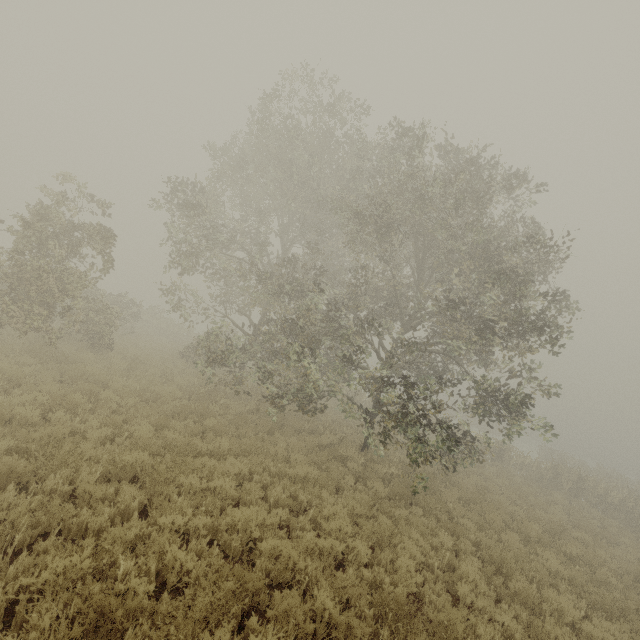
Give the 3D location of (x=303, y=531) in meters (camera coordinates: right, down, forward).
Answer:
(-0.35, 4.46, 6.75)

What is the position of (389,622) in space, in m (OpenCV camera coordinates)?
(1.03, 4.50, 4.76)

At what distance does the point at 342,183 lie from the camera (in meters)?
14.3

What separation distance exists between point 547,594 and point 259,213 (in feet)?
54.5

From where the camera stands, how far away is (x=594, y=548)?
10758mm

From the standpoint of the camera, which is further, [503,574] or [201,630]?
[503,574]

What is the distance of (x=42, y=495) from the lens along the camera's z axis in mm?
5016

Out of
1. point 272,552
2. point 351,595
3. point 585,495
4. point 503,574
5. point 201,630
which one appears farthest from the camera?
point 585,495

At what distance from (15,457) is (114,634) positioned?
3.67m

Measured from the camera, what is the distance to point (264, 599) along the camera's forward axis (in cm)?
447

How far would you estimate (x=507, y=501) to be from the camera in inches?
504

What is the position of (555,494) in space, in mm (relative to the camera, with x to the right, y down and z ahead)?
(12488, 9253, 16969)

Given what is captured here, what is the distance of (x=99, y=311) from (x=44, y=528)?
13.1 m

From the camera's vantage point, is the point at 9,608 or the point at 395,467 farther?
the point at 395,467

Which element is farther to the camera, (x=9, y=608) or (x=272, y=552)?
(x=272, y=552)

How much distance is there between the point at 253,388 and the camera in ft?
55.9

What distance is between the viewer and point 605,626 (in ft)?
21.3

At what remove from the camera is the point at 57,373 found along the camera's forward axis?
1018 cm

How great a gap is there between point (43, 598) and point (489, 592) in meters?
7.75

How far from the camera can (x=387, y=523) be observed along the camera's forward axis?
7707 millimetres

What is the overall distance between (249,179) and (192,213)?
4826 millimetres

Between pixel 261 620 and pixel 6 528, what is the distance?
11.7 ft

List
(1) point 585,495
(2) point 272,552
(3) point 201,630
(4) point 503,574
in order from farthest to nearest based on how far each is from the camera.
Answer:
(1) point 585,495
(4) point 503,574
(2) point 272,552
(3) point 201,630
